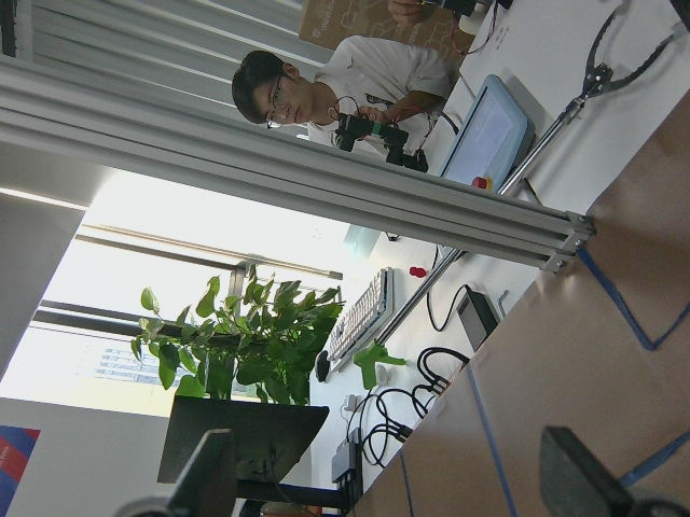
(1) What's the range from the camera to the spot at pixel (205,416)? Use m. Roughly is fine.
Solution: I'd estimate 1.01 m.
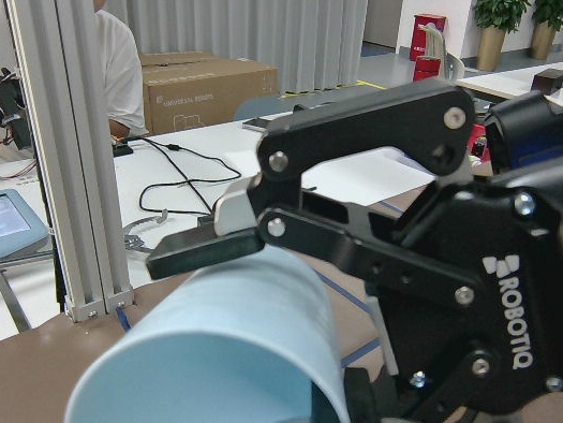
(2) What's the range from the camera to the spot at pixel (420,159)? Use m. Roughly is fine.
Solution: I'd estimate 0.14 m.
